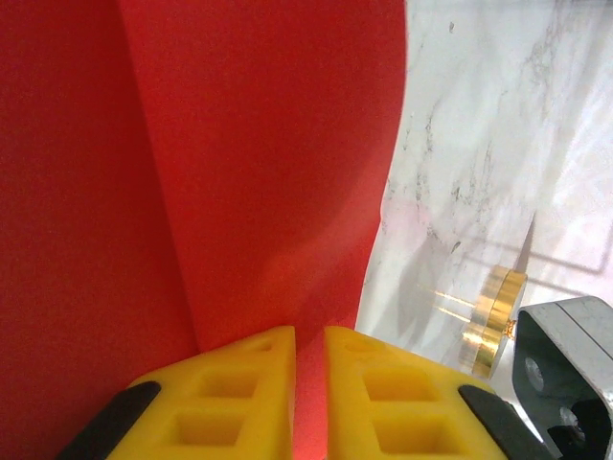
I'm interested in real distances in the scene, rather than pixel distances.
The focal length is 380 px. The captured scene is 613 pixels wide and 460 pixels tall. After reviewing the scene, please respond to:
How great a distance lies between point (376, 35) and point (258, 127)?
0.045 metres

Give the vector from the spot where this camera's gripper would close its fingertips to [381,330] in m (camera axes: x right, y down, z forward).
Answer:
(0.031, 0.013, 0.062)

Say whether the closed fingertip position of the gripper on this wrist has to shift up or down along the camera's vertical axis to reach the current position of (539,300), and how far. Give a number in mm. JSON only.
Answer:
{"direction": "down", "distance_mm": 86}

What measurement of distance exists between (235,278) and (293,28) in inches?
2.06

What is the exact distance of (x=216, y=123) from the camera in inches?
2.65

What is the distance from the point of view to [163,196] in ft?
0.207

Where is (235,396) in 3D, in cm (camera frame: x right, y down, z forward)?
(-1.3, 3.1, 7.0)

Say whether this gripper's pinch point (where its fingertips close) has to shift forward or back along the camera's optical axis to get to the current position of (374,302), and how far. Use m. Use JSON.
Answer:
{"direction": "forward", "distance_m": 0.047}

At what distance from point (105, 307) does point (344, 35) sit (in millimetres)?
75

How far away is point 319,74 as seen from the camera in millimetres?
84

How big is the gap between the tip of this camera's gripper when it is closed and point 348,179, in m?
0.045

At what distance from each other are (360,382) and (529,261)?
649mm

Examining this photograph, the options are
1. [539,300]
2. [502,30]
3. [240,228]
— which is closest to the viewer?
[240,228]

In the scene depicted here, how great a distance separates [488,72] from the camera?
0.175 m

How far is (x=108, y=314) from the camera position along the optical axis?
0.061 metres

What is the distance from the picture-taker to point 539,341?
11.4cm

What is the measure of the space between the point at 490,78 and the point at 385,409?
0.177 meters

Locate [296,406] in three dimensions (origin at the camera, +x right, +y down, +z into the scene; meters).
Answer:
(-0.002, 0.049, 0.103)

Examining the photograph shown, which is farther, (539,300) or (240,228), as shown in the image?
(539,300)

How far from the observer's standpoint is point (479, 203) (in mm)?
238

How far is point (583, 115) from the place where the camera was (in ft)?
1.886

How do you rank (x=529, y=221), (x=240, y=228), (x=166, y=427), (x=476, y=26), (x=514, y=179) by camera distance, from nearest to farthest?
(x=166, y=427)
(x=240, y=228)
(x=476, y=26)
(x=514, y=179)
(x=529, y=221)

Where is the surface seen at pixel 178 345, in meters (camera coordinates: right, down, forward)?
(-0.025, 0.023, 0.073)

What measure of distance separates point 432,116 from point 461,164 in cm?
5.4

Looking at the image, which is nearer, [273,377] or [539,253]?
[273,377]

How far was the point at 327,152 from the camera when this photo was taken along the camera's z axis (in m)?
0.094

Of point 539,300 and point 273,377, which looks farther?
point 539,300
